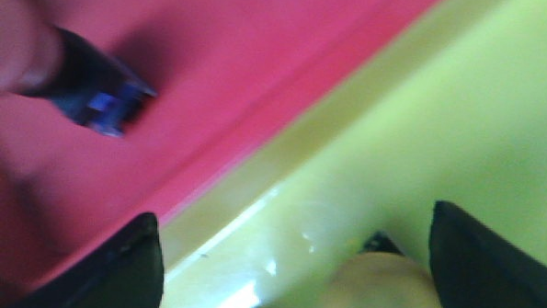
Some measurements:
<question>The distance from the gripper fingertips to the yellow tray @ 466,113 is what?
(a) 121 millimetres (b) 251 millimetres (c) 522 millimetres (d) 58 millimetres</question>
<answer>a</answer>
